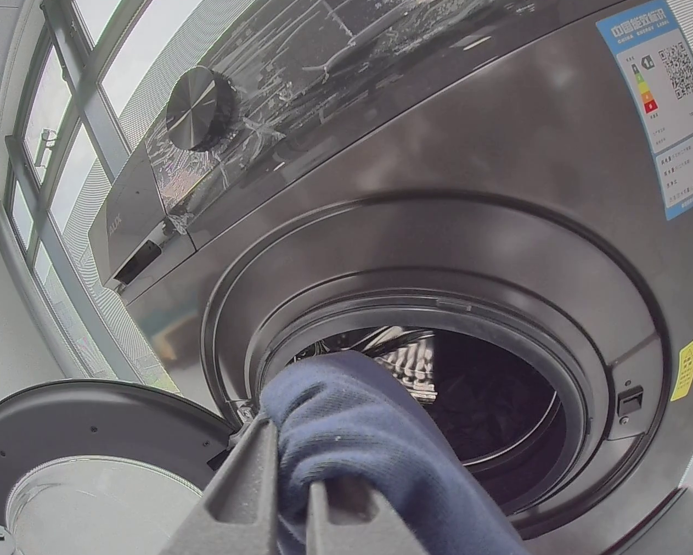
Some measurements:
**Question:** Identify whichever of the point at (213, 252) and the point at (441, 21) lies farther from the camera. Answer in JSON.
**Answer:** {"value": "point at (213, 252)"}

**Question:** Identify whichever of the point at (62, 202) and the point at (61, 399) lies farther from the camera. Answer in JSON.
**Answer:** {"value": "point at (62, 202)"}

**Question:** Identify whichever of the point at (98, 354) and the point at (304, 348) lies farther from the camera. Answer in JSON.
**Answer:** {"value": "point at (98, 354)"}

**Question:** Give me the depth of the point at (254, 351). (Unit: inches) Answer in JSON.
**Answer:** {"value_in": 10.4}

**Question:** Give the 3D distance separating the point at (304, 348) and the point at (62, 202). (Unit: inches) Answer in JSON.
**Answer:** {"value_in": 98.5}

